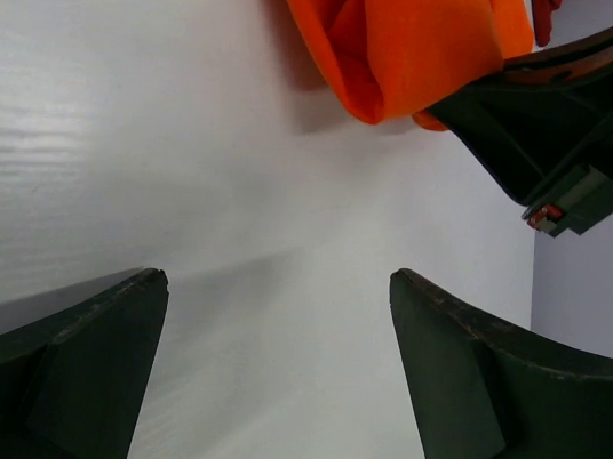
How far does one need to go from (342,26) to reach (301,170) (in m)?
0.064

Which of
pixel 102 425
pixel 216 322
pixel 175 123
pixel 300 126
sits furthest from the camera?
pixel 300 126

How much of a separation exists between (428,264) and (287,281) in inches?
6.60

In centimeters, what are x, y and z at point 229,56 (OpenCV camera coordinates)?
(-2.9, -6.6, 16.8)

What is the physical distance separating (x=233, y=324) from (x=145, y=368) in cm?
4.4

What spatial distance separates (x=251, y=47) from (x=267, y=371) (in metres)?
0.137

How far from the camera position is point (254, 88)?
18.0 centimetres

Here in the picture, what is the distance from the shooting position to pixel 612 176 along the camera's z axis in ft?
0.549

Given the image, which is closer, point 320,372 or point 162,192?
point 162,192

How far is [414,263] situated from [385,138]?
96 mm

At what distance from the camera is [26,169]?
0.372ft

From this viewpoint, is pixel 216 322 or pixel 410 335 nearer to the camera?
pixel 410 335

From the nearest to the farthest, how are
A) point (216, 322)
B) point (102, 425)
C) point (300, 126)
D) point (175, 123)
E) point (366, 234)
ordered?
point (102, 425)
point (175, 123)
point (216, 322)
point (300, 126)
point (366, 234)

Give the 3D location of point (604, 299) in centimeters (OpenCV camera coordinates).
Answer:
(44.2, 10.4, 67.4)

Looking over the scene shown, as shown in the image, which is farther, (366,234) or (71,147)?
(366,234)

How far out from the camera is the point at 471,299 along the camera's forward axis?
43.5cm

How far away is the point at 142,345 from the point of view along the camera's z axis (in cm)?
13.9

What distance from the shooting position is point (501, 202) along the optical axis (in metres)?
0.502

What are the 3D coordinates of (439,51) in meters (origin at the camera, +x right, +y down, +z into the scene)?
(0.053, -0.071, 0.180)

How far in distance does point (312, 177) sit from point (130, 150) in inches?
3.82

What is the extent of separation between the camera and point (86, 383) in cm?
10.0

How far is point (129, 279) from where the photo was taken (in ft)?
0.436

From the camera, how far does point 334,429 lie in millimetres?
247
